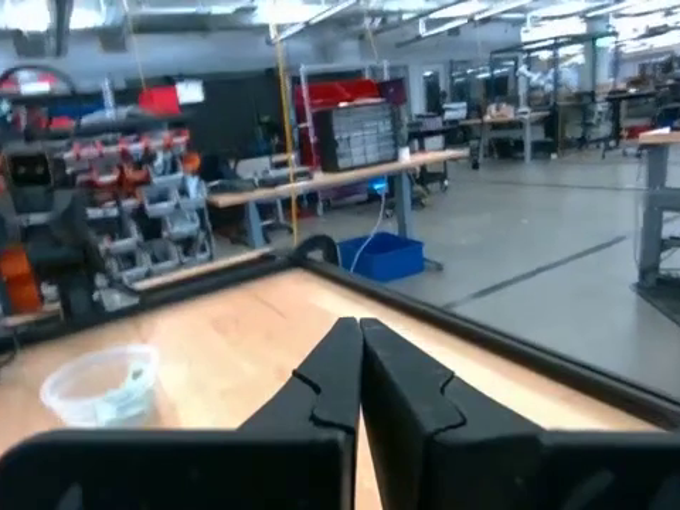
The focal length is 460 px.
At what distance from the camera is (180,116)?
2252 mm

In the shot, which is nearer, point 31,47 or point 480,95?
point 31,47

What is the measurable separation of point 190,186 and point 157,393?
1945 mm

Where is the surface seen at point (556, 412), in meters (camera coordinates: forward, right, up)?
(0.383, 0.176, -0.129)

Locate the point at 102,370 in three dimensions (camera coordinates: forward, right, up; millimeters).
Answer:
(462, -249, -121)

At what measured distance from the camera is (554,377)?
42.9 centimetres

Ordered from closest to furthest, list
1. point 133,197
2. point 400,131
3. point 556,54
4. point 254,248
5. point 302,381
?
1. point 302,381
2. point 133,197
3. point 254,248
4. point 400,131
5. point 556,54

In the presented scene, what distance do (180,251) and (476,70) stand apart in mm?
4949

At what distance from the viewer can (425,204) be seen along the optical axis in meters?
5.322

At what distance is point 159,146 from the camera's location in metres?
2.170

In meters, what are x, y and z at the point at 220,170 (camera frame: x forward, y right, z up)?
(2.638, -0.702, 0.492)

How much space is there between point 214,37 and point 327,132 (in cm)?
280.7

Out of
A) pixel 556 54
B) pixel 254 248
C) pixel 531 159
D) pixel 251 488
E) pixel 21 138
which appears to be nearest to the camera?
pixel 251 488

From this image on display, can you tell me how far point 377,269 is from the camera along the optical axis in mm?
3025

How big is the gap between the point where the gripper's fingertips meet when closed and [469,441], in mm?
56

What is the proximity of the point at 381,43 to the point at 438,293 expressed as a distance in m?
3.837

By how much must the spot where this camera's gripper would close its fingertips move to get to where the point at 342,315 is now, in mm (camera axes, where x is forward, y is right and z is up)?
(505, -2, -62)

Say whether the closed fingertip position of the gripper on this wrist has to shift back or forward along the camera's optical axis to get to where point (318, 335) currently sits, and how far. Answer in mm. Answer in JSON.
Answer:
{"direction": "forward", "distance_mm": 458}

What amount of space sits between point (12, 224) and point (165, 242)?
1.962 metres

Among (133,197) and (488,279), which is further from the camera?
(488,279)

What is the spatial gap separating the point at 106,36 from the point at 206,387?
5.032m

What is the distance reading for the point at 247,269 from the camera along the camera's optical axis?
0.805 m

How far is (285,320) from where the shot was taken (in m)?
0.615

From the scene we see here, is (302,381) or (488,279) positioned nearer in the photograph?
(302,381)

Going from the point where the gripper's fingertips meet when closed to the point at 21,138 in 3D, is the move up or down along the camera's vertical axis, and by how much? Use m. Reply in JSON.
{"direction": "up", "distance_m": 0.161}

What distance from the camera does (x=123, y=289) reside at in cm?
70.6

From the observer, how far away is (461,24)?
5594mm
